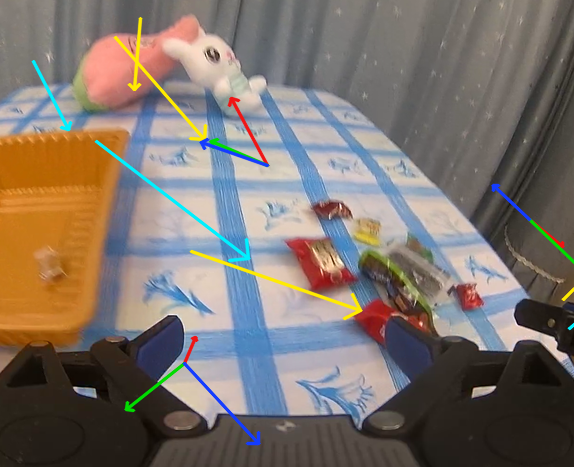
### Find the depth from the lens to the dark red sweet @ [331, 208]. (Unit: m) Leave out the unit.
0.402

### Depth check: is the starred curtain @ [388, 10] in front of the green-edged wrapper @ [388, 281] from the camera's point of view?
nope

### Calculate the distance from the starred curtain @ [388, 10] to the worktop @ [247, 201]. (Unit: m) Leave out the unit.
0.723

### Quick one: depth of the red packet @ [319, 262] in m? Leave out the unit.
0.309

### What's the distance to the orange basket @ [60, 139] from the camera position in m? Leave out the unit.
0.330

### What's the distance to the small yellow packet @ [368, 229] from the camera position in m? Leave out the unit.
0.392

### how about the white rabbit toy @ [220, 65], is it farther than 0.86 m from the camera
nope

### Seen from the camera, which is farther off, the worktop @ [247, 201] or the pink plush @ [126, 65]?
pink plush

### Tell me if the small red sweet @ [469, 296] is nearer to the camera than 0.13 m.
nope

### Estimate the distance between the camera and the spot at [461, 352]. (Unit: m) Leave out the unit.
0.084

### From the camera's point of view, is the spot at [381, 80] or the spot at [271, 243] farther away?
spot at [381, 80]

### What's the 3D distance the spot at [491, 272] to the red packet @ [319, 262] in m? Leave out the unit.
0.243

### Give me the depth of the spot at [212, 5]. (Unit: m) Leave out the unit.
0.633

